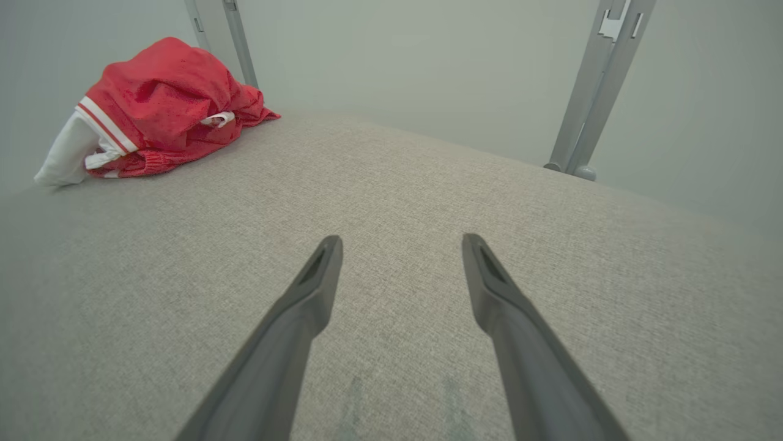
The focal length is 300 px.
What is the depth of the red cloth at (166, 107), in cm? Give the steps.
Physical size ≈ 12.6 cm
Edges: (140, 52), (192, 160)
Size in pixels = sqrt((192 - 140)^2 + (160 - 52)^2) = 120 px
Depth = focal length * physical size / size in pixels = 300 * 12.6 / 120 = 31.5 cm
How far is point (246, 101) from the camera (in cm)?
37.9
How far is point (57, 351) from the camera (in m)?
0.170
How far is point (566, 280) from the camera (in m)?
0.196
